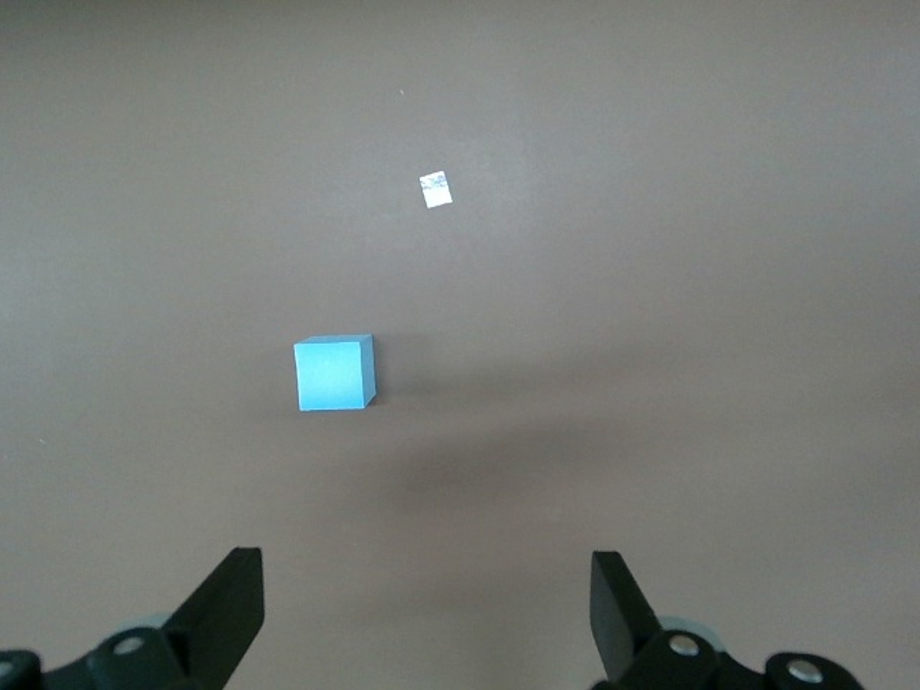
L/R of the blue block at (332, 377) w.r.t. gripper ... left
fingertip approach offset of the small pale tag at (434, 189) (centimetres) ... 37.7
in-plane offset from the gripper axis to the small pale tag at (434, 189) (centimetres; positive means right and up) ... [-1.8, 18.2]
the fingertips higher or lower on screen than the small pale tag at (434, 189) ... lower
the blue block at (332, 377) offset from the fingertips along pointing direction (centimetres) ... 33.1
